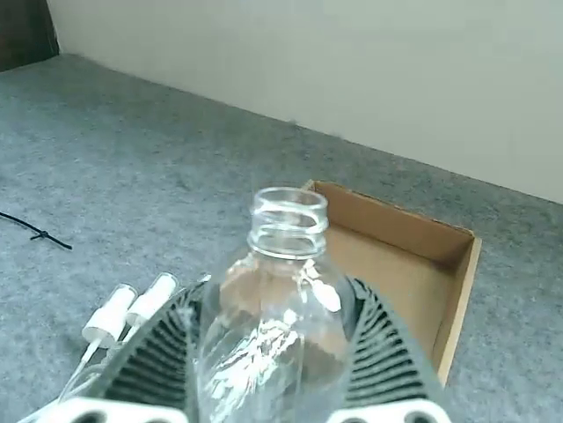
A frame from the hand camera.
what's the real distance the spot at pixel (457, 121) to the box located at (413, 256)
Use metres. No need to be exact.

~0.18 metres

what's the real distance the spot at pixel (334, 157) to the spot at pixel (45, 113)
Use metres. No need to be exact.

~0.38 metres

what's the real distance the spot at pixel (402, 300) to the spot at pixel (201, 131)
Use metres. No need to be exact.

~0.33 metres

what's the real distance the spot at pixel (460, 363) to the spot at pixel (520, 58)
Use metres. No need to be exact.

~0.29 metres

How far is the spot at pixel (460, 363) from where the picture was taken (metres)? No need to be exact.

~0.28 metres

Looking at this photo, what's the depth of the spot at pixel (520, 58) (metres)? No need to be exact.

~0.38 metres

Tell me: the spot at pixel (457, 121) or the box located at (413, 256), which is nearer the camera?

The box located at (413, 256)

